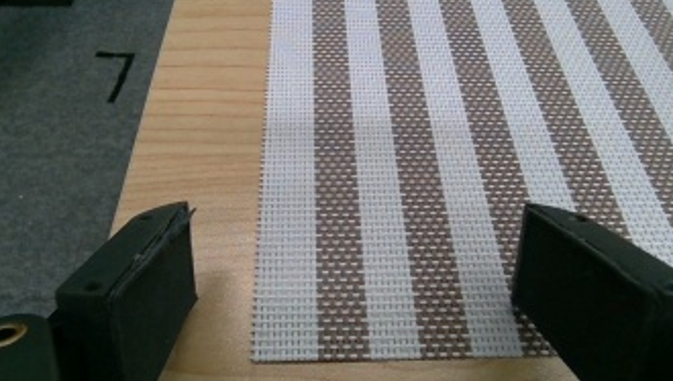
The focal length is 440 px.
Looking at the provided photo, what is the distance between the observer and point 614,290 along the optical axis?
0.066m

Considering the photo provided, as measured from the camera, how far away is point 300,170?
0.121 meters

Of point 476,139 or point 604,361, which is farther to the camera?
point 476,139

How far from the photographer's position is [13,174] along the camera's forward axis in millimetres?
864

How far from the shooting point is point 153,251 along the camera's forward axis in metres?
0.072

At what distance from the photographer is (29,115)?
0.948 meters

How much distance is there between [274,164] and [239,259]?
2.9 centimetres

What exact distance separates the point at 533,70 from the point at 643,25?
0.048 meters

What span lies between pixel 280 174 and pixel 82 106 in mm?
1029

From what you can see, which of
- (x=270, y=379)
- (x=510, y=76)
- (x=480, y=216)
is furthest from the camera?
(x=510, y=76)

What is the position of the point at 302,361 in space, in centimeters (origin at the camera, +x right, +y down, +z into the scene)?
(-0.7, 3.8, 9.5)

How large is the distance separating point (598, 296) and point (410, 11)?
12.0 cm

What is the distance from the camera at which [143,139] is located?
0.127m

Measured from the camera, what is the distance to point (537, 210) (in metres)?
0.086

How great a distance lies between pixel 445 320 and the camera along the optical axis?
3.97 inches

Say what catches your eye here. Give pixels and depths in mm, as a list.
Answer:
- placemat (455,153): 126 mm

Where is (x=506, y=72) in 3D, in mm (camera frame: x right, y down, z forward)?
(54, -37, 143)

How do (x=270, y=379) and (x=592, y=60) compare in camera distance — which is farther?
(x=592, y=60)
